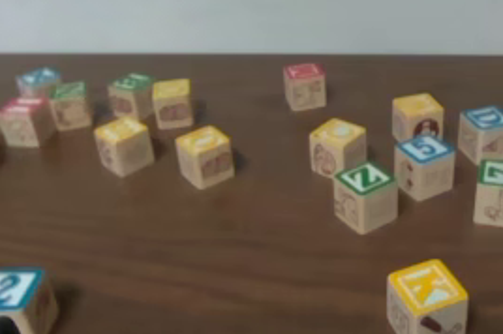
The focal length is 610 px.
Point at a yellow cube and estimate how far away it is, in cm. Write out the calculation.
Position in the image: (203, 147)
Edges: (196, 130), (215, 185)
Size in pixels = √((215 − 196)² + (185 − 130)²) = 58 px
Actual size ≈ 4.1 cm
Depth = focal length × actual size ÷ size in pixels = 610 × 4.1 ÷ 58 = 43.1 cm
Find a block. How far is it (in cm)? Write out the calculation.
Position in the image: (425, 289)
Edges: (388, 320), (466, 293)
Size in pixels = √((466 − 388)² + (320 − 293)²) = 83 px
Actual size ≈ 4.3 cm
Depth = focal length × actual size ÷ size in pixels = 610 × 4.3 ÷ 83 = 31.6 cm
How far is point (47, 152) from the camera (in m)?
0.49
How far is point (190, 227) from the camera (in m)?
0.40
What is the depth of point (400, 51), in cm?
61.7
